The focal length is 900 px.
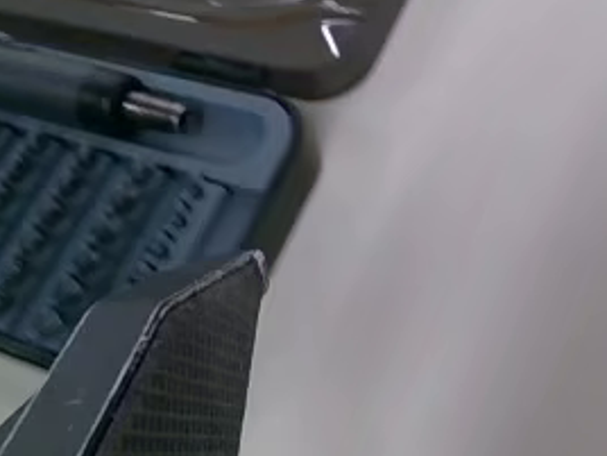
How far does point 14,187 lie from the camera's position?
9.23 inches

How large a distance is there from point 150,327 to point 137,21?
218mm

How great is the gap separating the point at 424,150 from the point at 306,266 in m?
0.04

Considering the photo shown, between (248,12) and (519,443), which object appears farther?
(248,12)

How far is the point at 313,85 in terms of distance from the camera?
9.58 inches

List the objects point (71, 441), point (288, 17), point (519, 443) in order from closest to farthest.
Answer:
point (71, 441) < point (519, 443) < point (288, 17)

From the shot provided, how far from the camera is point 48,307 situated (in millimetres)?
220

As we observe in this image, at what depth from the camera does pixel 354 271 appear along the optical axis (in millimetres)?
222

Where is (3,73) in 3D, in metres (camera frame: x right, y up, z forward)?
(-0.077, 0.040, 0.245)

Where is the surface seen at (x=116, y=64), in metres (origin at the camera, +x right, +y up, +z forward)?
(-0.048, 0.043, 0.243)

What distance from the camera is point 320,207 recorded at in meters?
0.23

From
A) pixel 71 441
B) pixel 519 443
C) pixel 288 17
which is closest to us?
pixel 71 441

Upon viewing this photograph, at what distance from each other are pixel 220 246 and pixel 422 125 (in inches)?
2.47

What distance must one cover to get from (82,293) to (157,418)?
150 mm

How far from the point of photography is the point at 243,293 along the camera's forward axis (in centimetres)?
9.9

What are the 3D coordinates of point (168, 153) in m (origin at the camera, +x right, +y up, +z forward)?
(-0.033, 0.019, 0.231)

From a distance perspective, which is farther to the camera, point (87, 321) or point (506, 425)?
point (506, 425)

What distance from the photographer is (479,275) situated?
0.21 metres

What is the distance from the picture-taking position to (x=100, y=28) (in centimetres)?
28.0

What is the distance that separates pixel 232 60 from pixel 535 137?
0.280 ft

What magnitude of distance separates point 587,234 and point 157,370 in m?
0.15

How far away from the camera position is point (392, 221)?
224 millimetres
